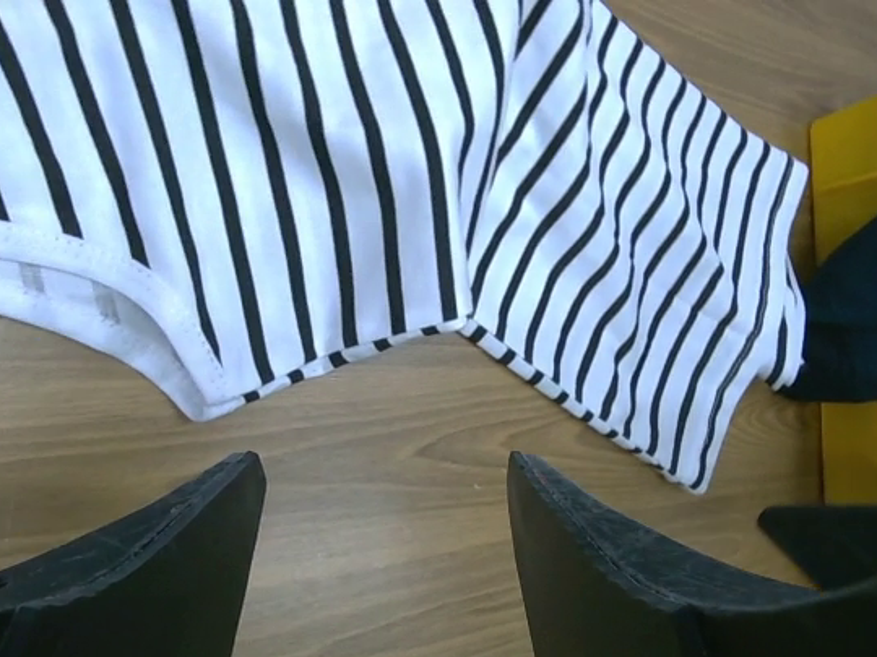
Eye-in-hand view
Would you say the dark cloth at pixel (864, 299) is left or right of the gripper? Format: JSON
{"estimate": "right"}
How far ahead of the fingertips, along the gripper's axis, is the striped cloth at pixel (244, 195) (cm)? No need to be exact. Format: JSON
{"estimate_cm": 11}
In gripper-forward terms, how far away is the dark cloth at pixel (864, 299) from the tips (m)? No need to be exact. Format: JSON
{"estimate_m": 0.18}
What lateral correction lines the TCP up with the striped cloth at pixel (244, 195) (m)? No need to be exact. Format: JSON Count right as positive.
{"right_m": -0.05}
